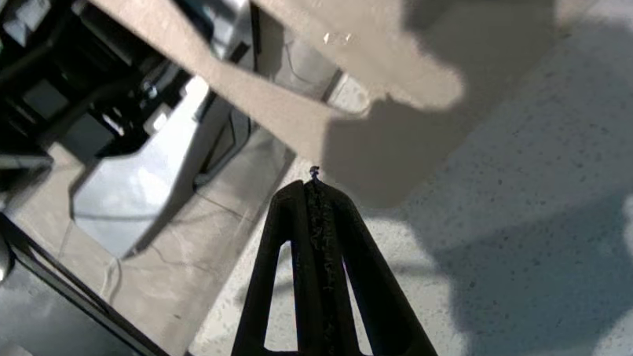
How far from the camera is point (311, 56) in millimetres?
259

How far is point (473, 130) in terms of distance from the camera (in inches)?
10.70

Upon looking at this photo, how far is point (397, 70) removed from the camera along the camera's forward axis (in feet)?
0.864

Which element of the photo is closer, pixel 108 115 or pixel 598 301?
pixel 598 301

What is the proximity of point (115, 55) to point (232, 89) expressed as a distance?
1.979 ft

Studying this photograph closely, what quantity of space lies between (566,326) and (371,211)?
0.139 meters

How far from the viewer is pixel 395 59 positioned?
262mm

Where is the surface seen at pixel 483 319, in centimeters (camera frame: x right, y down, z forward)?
(9.9, 8.5, 30.9)

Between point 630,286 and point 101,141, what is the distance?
30.92 inches

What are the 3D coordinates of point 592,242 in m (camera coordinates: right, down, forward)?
(0.150, 0.036, 0.293)

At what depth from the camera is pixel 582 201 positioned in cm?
28.6

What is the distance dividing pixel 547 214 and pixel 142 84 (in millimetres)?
715

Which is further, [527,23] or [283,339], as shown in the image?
[283,339]

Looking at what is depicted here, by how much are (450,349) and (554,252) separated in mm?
83

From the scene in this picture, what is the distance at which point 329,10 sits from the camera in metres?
0.254

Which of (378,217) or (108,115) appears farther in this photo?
(108,115)

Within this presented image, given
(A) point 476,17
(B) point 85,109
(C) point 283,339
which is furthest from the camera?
(B) point 85,109

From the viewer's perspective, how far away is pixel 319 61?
260mm

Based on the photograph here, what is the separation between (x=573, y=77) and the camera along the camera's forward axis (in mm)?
267

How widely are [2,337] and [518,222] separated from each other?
1.027ft

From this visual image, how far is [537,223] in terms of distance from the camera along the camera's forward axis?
289 millimetres

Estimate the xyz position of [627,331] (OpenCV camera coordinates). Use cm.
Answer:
(18.2, 9.1, 31.3)

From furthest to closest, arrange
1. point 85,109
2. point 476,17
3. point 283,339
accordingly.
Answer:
point 85,109
point 283,339
point 476,17
